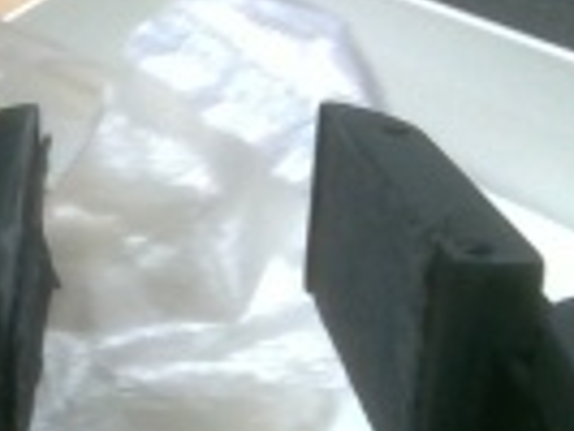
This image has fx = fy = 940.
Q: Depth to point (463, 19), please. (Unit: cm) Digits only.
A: 43.1
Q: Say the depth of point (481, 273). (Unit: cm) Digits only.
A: 7.7
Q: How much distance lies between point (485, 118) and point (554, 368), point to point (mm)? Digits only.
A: 390
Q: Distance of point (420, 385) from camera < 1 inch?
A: no
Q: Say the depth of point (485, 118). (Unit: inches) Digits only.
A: 17.8
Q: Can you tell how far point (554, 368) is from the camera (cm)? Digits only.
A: 7.2
